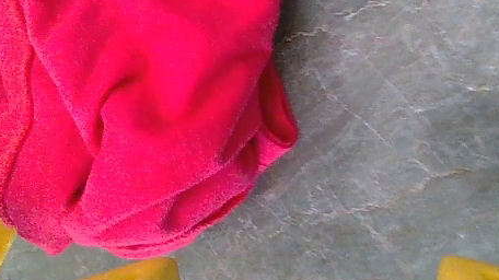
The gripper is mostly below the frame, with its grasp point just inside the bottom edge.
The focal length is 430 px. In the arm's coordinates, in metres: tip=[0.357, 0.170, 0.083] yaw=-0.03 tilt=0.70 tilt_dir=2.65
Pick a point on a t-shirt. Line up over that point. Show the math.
T-shirt: pixel (115, 43)
Where the gripper would land: (422, 194)
Offset right in the image ~ -0.088 m
Offset up in the image ~ 0.051 m
Image right, in the arm's axes = (cos(yaw), sin(yaw)) = (cos(-0.03), sin(-0.03)) = (1.000, -0.030)
Image up, in the arm's axes = (-sin(yaw), cos(yaw)) = (0.030, 1.000)
Move = offset right * image right + offset up * image up = -0.088 * (1.000, -0.030) + 0.051 * (0.030, 1.000) = (-0.086, 0.054) m
New position = tip + move = (0.357, 0.170) + (-0.086, 0.054) = (0.271, 0.224) m
Distance to move = sqrt((-0.086)**2 + 0.054**2) = 0.102 m
Lined up before moving (within 0.02 m)? 0.102 >= 0.02, so no
